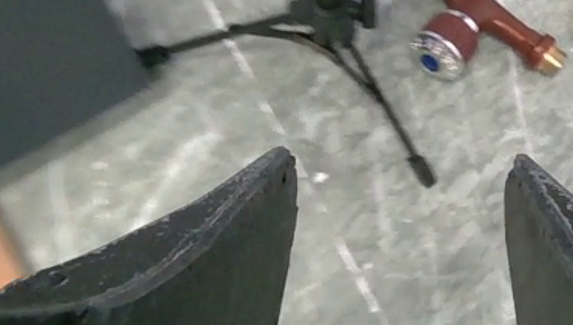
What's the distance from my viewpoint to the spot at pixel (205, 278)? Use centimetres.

9.4 cm.

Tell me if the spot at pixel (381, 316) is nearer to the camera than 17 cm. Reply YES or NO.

NO.

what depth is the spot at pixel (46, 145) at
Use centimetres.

42.2 cm.

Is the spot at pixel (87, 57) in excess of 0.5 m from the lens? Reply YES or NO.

NO.

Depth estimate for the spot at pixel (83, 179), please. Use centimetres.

41.8 cm.

